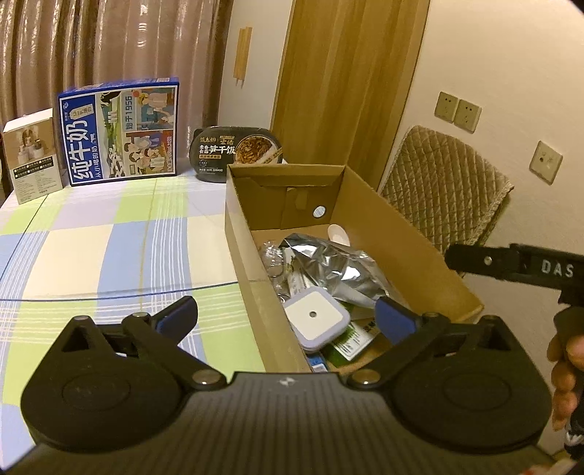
What depth does the camera see the point at (466, 170) at (centimetres)? Digits only.
63.4
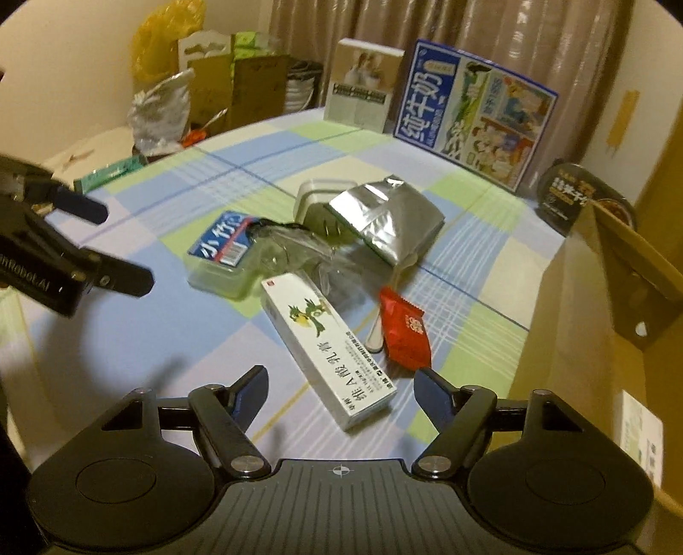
What depth does the camera see the point at (404, 136) at (centimetres)? Digits only.
57.9
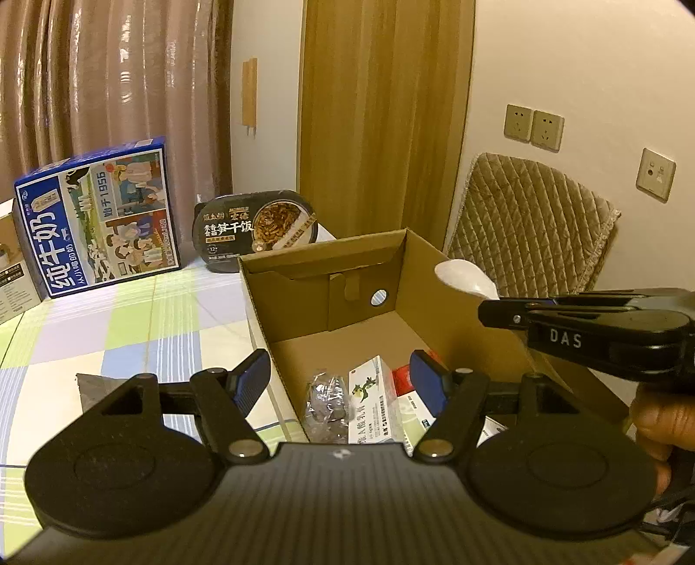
What depth does the camera see the point at (269, 217) at (centimetres)? Digits only.
51.0
